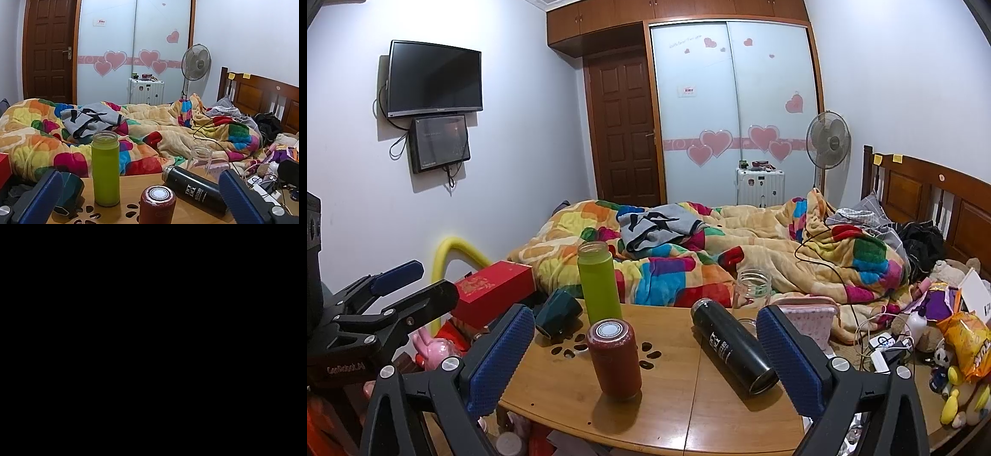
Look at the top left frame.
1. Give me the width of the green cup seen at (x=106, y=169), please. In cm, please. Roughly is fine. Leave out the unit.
6
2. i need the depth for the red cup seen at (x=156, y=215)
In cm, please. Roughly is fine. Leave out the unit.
29
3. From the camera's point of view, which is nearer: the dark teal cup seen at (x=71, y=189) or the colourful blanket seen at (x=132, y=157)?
dark teal cup
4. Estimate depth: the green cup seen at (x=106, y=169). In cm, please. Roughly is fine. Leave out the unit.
40
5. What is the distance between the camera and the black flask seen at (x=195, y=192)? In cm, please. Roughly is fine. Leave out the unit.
44
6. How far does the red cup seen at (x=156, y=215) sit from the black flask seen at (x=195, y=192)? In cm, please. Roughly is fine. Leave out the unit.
20
